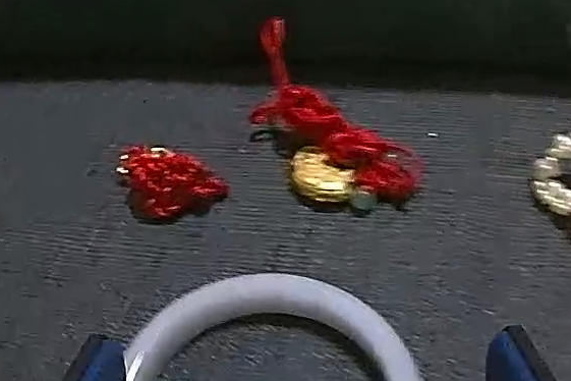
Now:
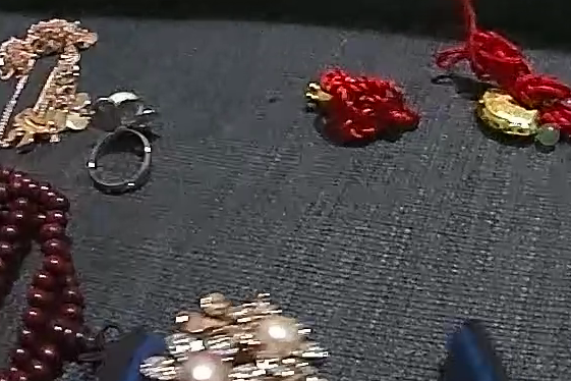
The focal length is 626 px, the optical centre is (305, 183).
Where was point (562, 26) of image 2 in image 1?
[400, 59]
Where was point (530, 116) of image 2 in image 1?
[344, 178]
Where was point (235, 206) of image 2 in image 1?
[49, 297]
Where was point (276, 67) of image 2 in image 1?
[98, 134]
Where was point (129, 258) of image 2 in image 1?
out of view
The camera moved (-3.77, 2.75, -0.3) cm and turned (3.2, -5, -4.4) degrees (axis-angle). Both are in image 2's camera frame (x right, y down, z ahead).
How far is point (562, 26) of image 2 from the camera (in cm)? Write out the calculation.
In image 1: (400, 59)
Lens distortion: too large to triangulate
Depth ~ 19.5 cm
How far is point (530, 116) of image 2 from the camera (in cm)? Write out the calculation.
In image 1: (344, 178)
Lens distortion: too large to triangulate
Depth ~ 16.3 cm
